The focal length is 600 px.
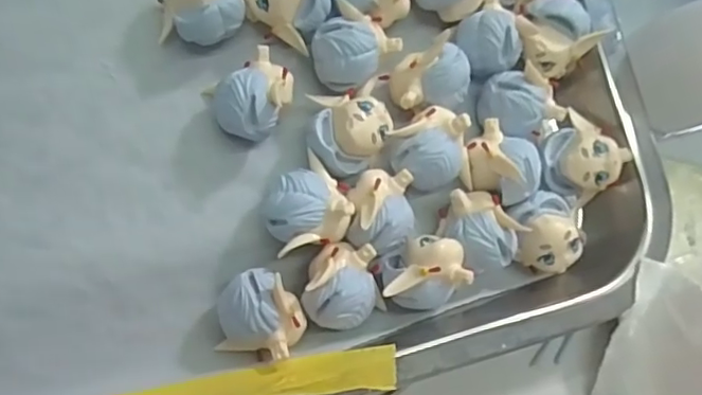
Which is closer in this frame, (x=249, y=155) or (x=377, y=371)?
(x=377, y=371)

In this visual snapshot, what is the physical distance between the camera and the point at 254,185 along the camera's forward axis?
0.211 metres

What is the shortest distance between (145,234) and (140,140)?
0.106 ft

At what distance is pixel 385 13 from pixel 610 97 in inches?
3.53

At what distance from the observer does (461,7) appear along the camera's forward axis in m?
0.224

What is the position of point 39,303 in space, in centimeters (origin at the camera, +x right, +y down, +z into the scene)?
(-10.1, 3.4, 18.8)

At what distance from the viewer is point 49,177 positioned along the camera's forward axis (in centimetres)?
19.5

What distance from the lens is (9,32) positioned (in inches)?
7.91

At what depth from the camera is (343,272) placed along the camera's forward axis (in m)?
0.192

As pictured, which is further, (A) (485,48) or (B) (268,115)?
(A) (485,48)

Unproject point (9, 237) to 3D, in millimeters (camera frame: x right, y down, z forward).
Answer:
(-112, 13, 190)

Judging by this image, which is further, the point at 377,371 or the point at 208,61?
the point at 208,61

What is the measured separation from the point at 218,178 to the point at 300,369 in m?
0.070

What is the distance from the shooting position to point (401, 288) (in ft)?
0.635

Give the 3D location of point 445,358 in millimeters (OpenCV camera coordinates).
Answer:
(30, 52, 195)

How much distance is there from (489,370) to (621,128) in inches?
3.98

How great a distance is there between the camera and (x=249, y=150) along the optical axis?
212 mm

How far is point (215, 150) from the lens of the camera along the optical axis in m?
0.208

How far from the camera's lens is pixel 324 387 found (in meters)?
0.185

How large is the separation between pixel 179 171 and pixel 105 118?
31 mm
